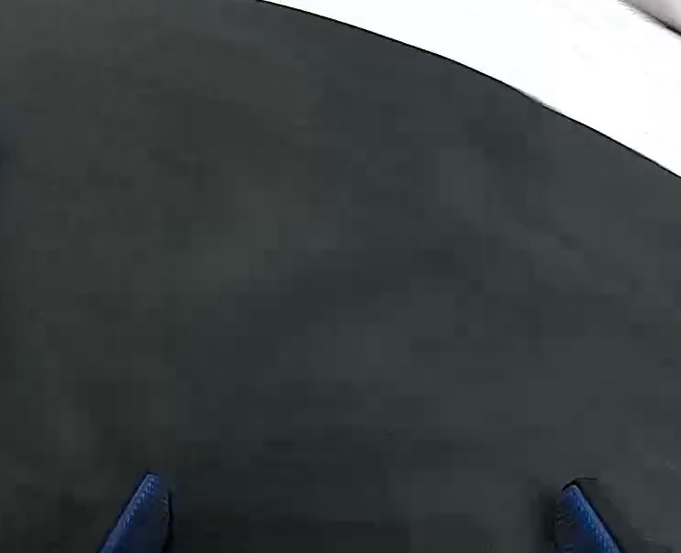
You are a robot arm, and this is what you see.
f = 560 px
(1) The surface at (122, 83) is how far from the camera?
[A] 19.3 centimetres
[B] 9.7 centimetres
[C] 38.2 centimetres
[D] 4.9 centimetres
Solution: A
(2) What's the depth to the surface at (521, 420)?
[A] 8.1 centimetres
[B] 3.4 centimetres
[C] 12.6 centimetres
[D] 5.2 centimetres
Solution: C
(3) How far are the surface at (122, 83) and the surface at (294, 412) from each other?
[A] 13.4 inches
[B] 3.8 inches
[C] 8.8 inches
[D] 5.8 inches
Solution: D
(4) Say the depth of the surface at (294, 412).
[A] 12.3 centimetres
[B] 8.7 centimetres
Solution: A
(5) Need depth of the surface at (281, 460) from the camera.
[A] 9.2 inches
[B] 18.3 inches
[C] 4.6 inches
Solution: C
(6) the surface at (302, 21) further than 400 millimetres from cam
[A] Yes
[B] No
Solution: B
